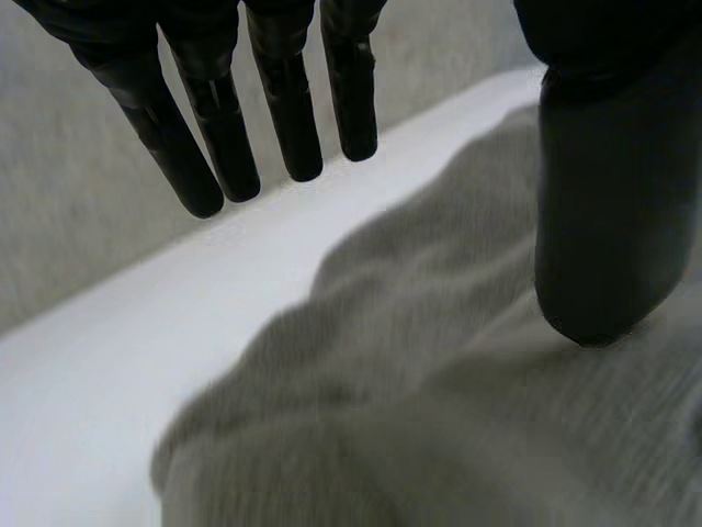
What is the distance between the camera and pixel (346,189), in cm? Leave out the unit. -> 57.0
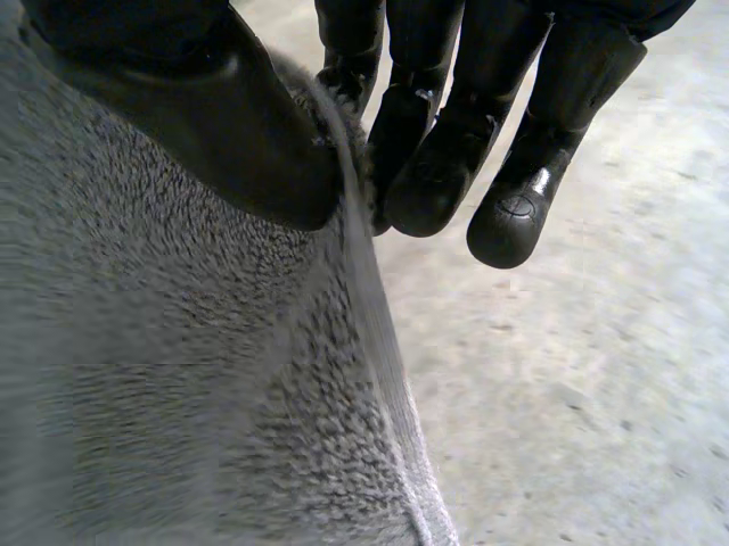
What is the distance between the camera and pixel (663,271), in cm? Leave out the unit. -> 60.2
